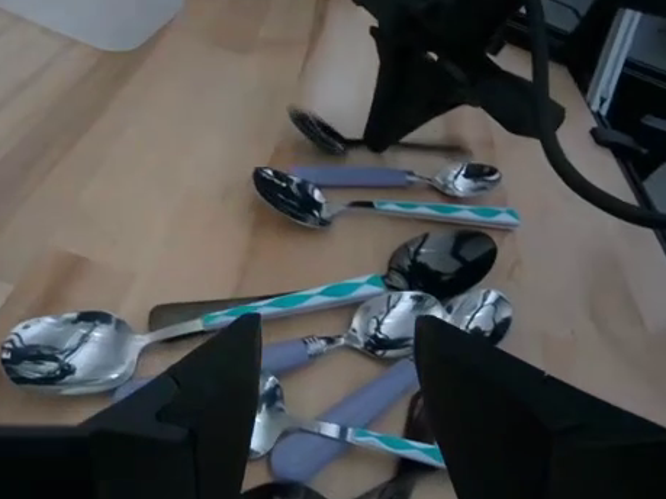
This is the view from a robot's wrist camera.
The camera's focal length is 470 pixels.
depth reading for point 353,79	413 mm
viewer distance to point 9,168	229 mm
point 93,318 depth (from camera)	184 mm
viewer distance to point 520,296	303 mm
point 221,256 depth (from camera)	242 mm
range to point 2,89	263 mm
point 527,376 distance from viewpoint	76 mm
